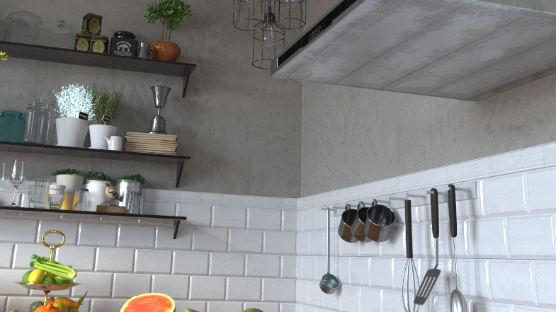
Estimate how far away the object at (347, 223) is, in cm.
262.9
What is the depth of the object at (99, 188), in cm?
314.6
